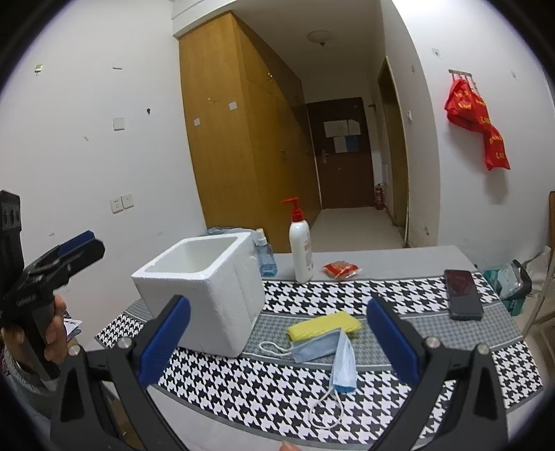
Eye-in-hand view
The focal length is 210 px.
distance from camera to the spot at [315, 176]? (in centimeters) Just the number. 368.9
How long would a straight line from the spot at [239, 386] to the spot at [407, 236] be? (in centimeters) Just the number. 224.8
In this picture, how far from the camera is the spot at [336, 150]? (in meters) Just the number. 3.548
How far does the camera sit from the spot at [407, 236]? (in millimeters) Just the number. 1973
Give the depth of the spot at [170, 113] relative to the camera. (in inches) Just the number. 53.3
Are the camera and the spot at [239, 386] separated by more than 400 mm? no
